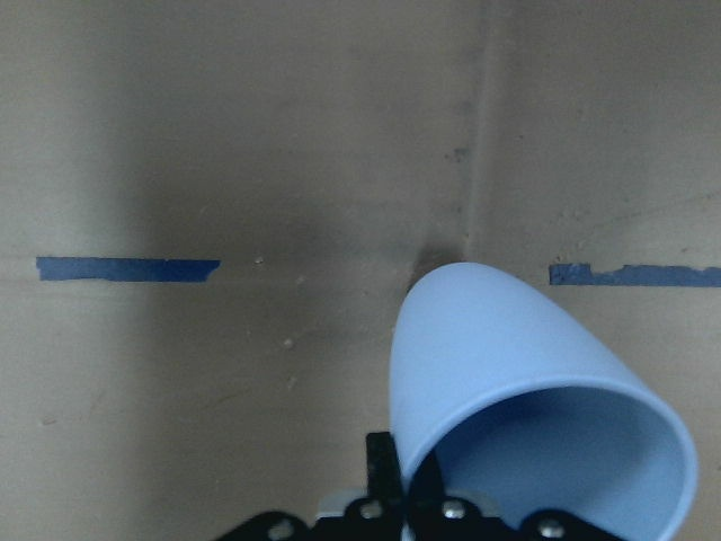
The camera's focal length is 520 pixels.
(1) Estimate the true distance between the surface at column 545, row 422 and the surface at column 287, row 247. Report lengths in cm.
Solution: 12.4 cm
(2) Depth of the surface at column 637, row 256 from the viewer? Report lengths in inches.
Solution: 9.5 in
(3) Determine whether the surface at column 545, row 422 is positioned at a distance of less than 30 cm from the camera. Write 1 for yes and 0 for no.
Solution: 1
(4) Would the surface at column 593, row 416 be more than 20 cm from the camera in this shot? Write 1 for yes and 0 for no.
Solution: 0
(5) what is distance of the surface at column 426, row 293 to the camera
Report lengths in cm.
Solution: 19.8 cm
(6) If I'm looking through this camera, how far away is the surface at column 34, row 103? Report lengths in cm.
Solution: 19.9 cm
